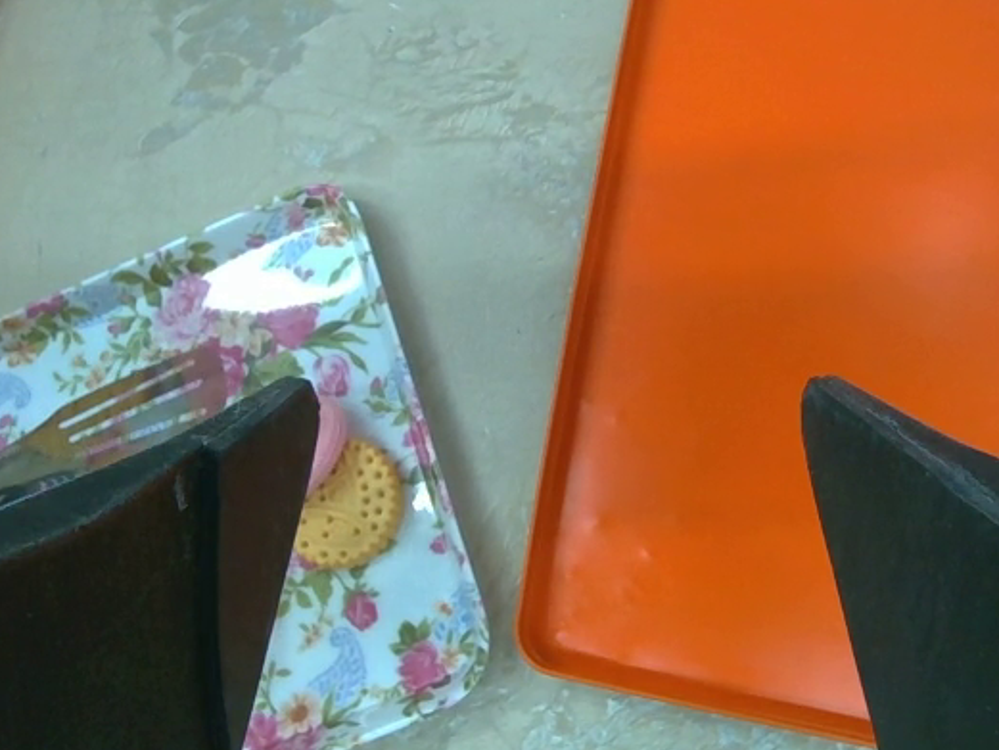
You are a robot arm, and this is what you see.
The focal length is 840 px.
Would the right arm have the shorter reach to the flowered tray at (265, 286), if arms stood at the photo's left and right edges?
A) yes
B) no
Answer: B) no
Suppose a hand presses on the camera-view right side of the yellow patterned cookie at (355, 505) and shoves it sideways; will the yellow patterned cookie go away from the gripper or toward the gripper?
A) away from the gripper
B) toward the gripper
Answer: A) away from the gripper
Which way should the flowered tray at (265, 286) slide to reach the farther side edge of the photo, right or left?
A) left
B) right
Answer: B) right
